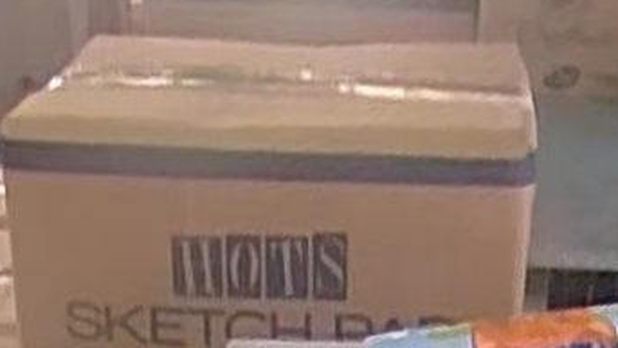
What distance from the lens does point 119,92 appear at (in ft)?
4.906

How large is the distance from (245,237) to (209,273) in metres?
0.063

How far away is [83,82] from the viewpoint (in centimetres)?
145.3

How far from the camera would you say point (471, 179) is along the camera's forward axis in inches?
51.18

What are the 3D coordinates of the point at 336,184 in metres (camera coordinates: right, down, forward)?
(0.026, 0.011, 1.285)

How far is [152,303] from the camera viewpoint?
127.9 centimetres

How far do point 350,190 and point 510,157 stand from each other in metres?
0.163

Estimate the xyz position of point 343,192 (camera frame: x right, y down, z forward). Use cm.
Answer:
(3.4, 1.8, 129.4)

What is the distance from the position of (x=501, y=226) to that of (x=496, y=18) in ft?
3.260

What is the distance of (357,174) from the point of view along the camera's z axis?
126.8 centimetres

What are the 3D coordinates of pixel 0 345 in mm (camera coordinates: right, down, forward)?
(-397, 221, 1712)

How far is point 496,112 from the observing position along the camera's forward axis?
139.1 centimetres

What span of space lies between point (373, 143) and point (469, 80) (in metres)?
0.312

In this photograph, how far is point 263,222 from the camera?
1334 mm

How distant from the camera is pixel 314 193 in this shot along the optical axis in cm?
131.7

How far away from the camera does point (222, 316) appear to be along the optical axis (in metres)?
1.276

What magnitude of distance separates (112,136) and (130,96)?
17.7cm
